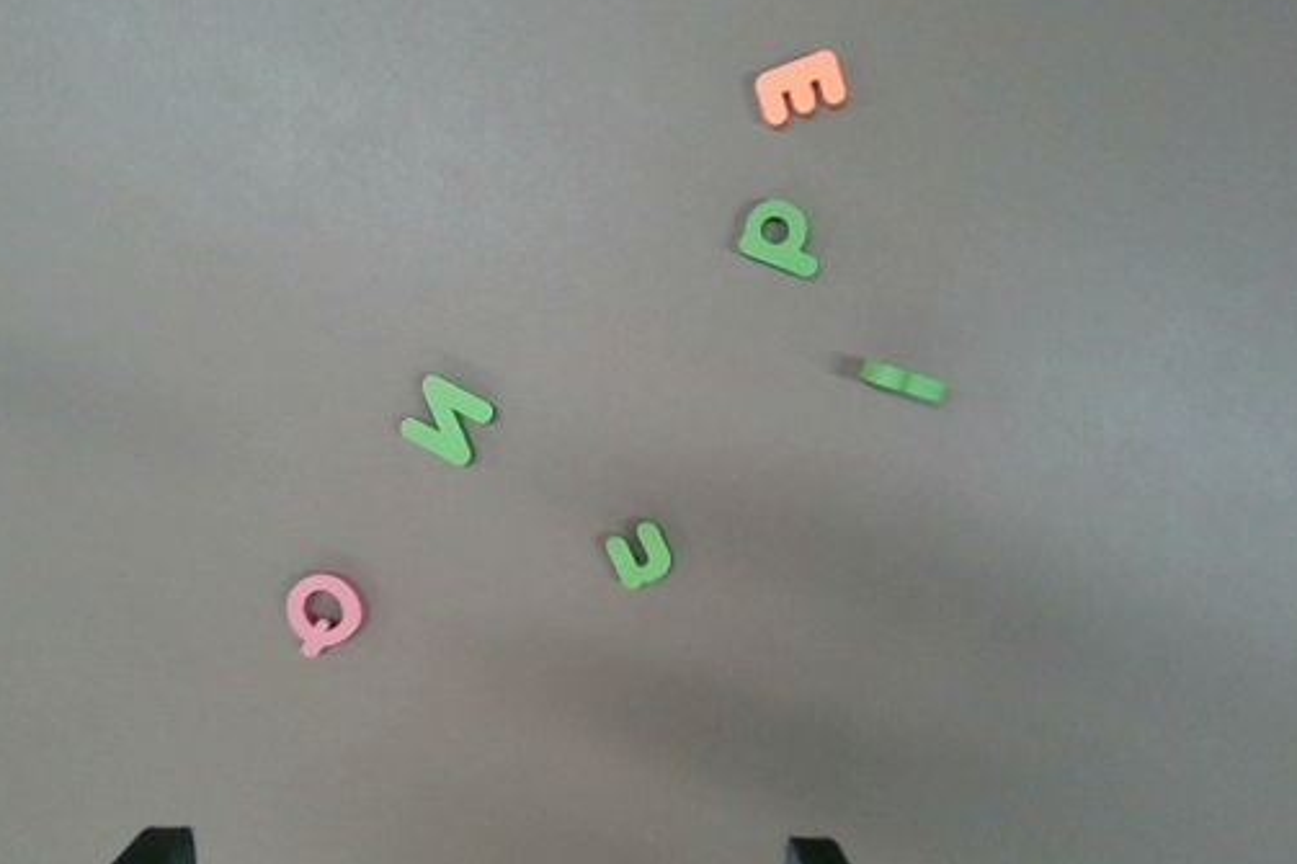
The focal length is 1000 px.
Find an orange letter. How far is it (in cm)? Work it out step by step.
Pixel: (790, 83)
Edges: (760, 102), (840, 74)
Apparent size = √((840 − 760)² + (102 − 74)²) = 85 px
Real size ≈ 3.2 cm
Distance = focal length × real size / apparent size = 1000 × 3.2 / 85 = 37.6 cm
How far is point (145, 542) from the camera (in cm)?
44.4
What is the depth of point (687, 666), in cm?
44.3
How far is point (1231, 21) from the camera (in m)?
0.38
